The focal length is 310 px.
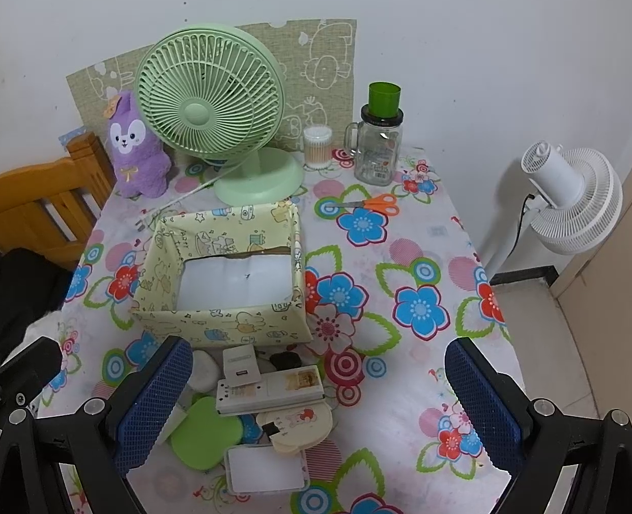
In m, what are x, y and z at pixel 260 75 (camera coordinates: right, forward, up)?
(-0.067, 0.328, 0.218)

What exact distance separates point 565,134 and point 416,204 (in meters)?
0.59

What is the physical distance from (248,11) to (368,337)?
55.7cm

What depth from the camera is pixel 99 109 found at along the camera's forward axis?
496mm

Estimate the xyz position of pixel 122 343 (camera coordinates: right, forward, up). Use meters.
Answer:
(-0.279, 0.378, -0.125)

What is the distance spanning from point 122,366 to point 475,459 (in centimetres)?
47.1

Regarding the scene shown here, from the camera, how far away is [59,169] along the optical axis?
53.6 centimetres

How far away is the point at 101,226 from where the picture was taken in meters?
0.53

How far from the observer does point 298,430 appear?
0.29 meters

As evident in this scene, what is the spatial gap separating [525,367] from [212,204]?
1287 millimetres

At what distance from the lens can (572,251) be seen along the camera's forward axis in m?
0.55

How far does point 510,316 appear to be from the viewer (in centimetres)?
117.3

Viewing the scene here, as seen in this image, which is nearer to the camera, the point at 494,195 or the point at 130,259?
the point at 130,259

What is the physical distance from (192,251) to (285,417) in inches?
10.63

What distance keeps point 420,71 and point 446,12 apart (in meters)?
0.14

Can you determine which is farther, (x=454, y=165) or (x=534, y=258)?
(x=534, y=258)

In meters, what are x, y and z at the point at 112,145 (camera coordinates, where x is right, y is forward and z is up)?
(-0.406, 0.501, 0.220)

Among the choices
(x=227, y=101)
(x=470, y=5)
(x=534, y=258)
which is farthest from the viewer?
(x=534, y=258)

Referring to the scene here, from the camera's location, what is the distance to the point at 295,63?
501 mm

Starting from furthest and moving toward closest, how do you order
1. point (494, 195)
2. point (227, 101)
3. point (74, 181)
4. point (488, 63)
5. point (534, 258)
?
point (534, 258), point (494, 195), point (74, 181), point (488, 63), point (227, 101)

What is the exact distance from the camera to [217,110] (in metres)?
0.35

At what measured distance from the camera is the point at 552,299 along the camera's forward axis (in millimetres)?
1193

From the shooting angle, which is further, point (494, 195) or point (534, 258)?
point (534, 258)
